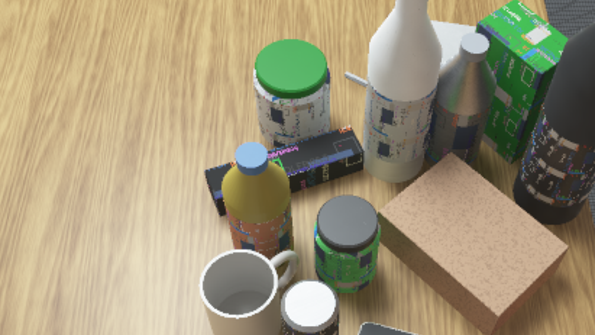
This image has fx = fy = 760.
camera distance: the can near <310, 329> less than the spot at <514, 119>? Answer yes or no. yes
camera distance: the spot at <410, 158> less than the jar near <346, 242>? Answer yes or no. no
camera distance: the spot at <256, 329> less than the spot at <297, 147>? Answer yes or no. yes
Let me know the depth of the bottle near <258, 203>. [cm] 75.2
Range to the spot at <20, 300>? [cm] 84.5
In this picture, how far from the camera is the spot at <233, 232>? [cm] 80.9
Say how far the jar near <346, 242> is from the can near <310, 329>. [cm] 11.4
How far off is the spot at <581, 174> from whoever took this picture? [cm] 79.1
